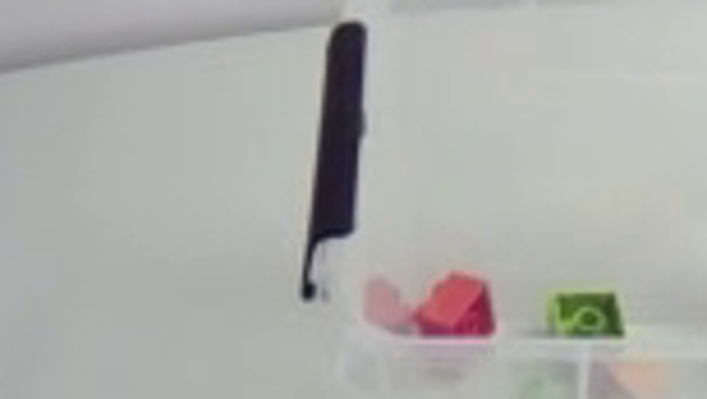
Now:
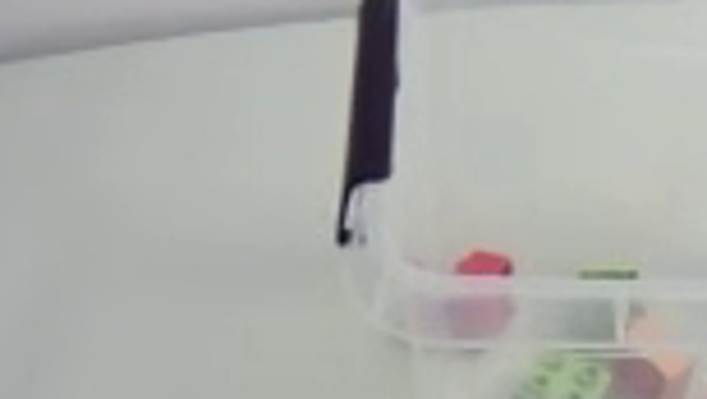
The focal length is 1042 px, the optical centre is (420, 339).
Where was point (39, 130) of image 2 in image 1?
[19, 145]
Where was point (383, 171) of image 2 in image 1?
[347, 227]
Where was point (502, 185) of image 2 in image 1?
[479, 204]
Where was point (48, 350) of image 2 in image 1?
[30, 373]
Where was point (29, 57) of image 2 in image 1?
[10, 69]
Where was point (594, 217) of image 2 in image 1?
[572, 237]
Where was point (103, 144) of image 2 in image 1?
[83, 159]
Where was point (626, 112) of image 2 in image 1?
[603, 133]
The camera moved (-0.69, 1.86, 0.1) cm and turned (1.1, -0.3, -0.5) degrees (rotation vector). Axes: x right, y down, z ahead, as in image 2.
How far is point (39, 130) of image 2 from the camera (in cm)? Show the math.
In image 1: (19, 145)
Lens distortion: too large to triangulate
Depth ~ 59.7 cm
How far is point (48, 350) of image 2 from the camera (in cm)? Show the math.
In image 1: (30, 373)
Lens distortion: too large to triangulate
Depth ~ 48.5 cm
